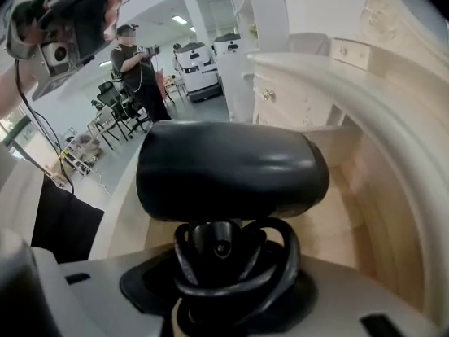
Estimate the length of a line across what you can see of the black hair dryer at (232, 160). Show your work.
Actual span ≈ 6.3 cm
Endpoints: (232, 122), (232, 219)
Span in pixels = 219 - 122 = 97 px
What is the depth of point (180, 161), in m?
0.065
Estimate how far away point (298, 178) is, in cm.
7.0
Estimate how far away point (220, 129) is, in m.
0.071
